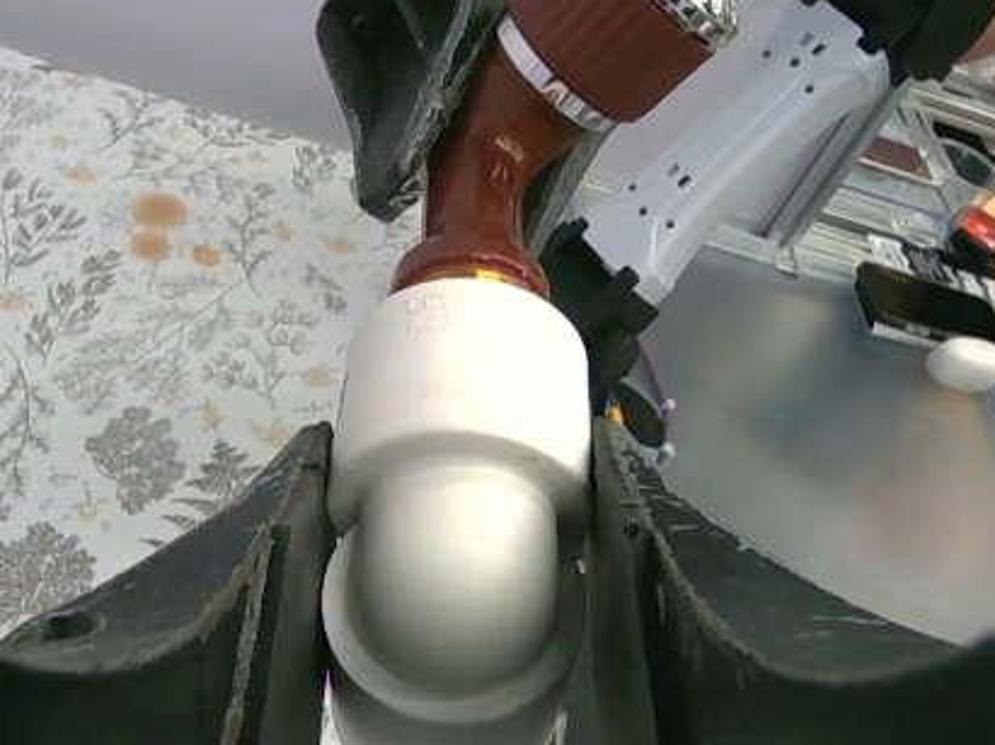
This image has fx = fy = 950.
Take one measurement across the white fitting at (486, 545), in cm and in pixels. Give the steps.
True span ~ 2.3 cm
Edges: (342, 539), (572, 549)
Apparent span = sqrt((572 - 342)**2 + (549 - 539)**2) = 230 px
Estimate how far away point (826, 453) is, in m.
0.752
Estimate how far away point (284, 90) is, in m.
0.858
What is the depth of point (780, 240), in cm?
93.0
